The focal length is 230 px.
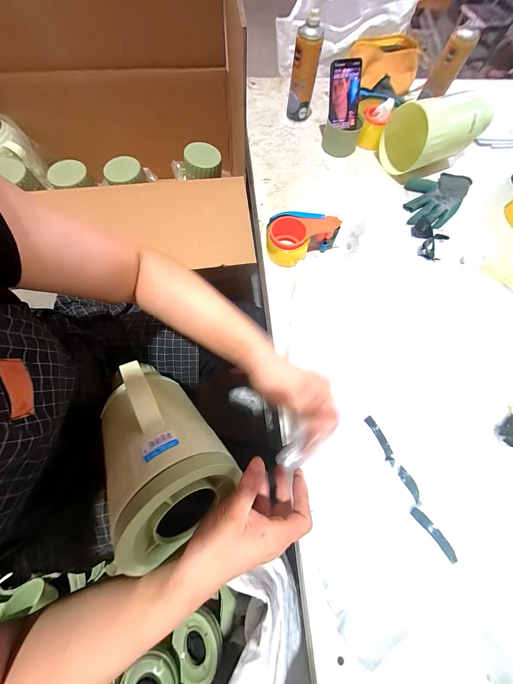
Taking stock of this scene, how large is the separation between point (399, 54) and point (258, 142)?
18.12 inches

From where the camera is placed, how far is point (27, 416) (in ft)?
0.683

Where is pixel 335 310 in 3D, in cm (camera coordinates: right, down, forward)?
(18.2, -7.3, 52.9)

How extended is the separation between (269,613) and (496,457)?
46.2 centimetres

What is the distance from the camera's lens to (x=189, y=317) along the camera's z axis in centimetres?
31.0

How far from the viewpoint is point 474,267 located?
1.565ft

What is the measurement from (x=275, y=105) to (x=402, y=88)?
39.5cm

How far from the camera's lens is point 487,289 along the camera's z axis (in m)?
0.468

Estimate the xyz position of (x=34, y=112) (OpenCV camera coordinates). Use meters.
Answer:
(-0.801, -0.827, 0.830)

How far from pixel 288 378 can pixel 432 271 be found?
0.439 meters

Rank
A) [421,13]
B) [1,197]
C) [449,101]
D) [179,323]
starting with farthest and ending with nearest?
1. [421,13]
2. [449,101]
3. [179,323]
4. [1,197]

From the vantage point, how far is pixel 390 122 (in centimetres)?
55.6

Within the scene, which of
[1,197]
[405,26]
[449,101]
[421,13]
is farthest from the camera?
[421,13]

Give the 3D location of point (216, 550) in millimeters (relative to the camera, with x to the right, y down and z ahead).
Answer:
(-37, 195, 215)

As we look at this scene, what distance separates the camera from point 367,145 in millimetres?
636

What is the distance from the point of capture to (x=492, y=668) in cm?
31.5

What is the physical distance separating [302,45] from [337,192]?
337 mm

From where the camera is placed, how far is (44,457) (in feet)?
0.802

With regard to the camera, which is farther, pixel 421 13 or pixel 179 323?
pixel 421 13

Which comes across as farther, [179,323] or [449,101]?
[449,101]

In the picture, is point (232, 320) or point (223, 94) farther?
point (223, 94)

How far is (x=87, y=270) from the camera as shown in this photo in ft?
0.812

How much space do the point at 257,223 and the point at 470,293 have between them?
0.479 m
